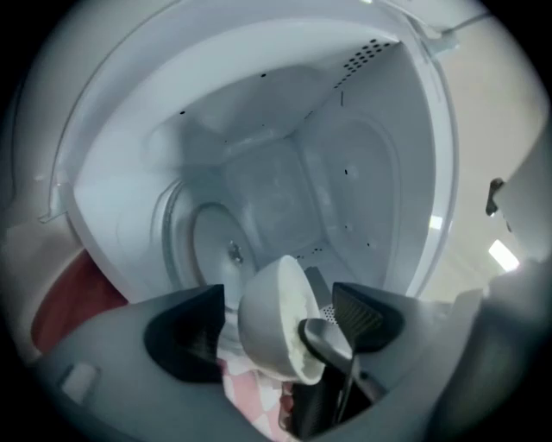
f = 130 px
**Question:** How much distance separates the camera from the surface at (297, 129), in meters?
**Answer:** Approximately 0.204 m.

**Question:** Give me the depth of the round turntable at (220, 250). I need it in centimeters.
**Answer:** Approximately 15.6 cm.

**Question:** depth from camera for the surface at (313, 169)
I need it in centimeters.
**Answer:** Approximately 25.2 cm.

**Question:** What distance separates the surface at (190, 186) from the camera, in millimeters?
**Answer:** Approximately 133 mm.

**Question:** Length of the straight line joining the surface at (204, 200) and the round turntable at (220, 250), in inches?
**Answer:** Approximately 2.7 in.

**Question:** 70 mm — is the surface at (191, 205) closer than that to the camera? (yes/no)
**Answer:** No.

